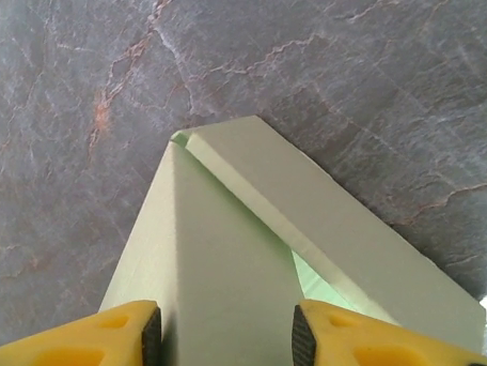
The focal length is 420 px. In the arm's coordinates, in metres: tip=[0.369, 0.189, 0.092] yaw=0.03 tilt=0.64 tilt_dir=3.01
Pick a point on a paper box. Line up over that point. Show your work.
Paper box: pixel (214, 250)
Spot straight below the gripper: (229, 318)
Gap right in the image ≈ -0.013 m
Gap up in the image ≈ 0.007 m
Image right, in the arm's axes = (cos(yaw), sin(yaw)) = (cos(0.03), sin(0.03)) = (1.000, 0.030)
Image up, in the arm's axes = (-sin(yaw), cos(yaw)) = (-0.030, 1.000)
Move = gap right × image right + gap up × image up = -0.013 × (1.000, 0.030) + 0.007 × (-0.030, 1.000) = (-0.013, 0.007) m
New position = tip + move = (0.369, 0.189) + (-0.013, 0.007) = (0.356, 0.196) m
Length of the move = √((-0.013)² + 0.007²) = 0.015 m
Lined up before moving (within 0.02 m)? 0.015 < 0.02, so yes
